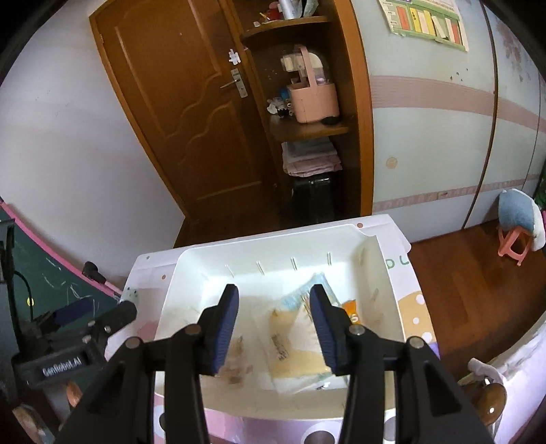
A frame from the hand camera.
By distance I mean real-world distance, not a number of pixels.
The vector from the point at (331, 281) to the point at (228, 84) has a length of 1189 mm.
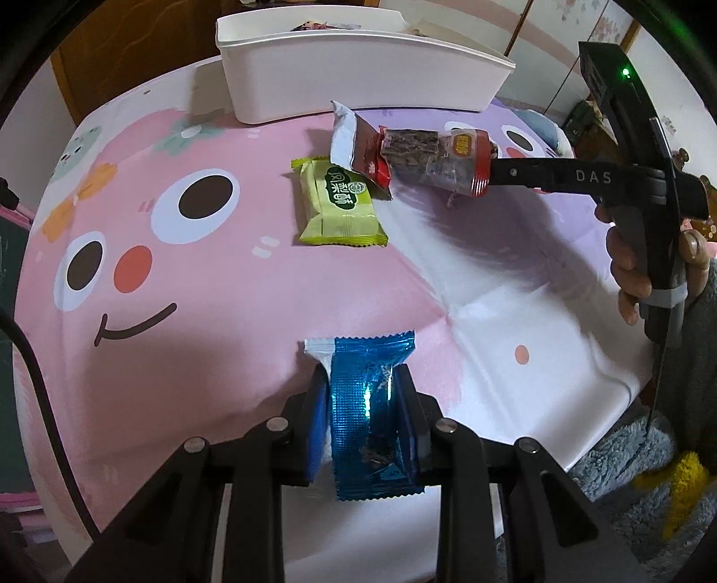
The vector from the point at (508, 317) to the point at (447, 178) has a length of 97 mm.
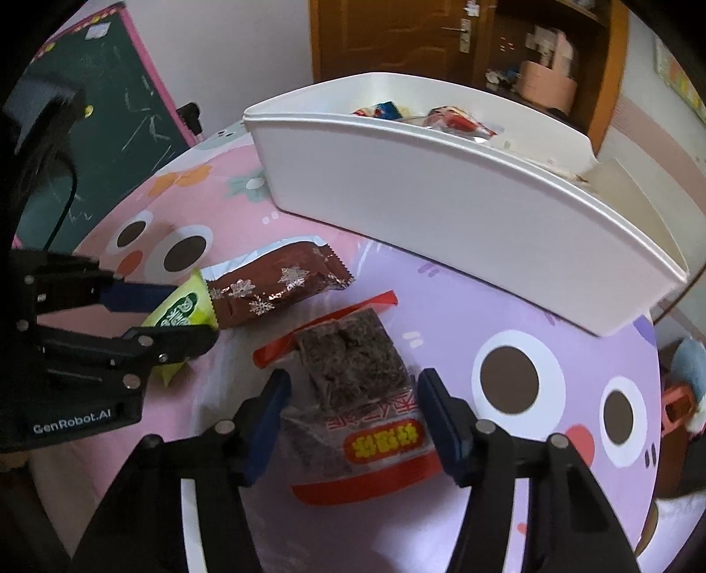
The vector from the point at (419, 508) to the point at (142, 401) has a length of 121 mm.
